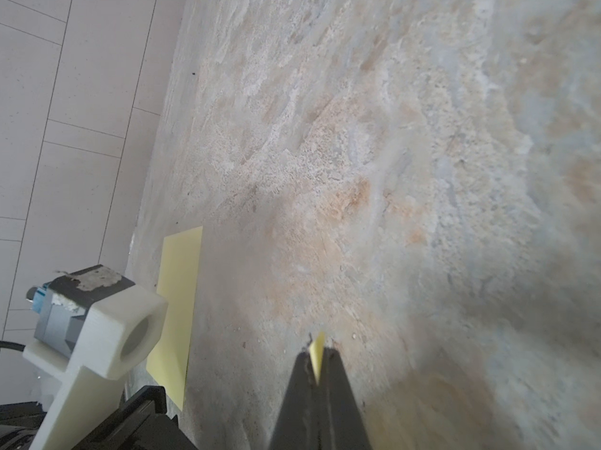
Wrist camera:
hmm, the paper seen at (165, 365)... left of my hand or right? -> left
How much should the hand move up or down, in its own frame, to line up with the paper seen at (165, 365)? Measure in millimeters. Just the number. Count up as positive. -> -216
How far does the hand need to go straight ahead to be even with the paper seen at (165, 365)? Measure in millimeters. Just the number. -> 152
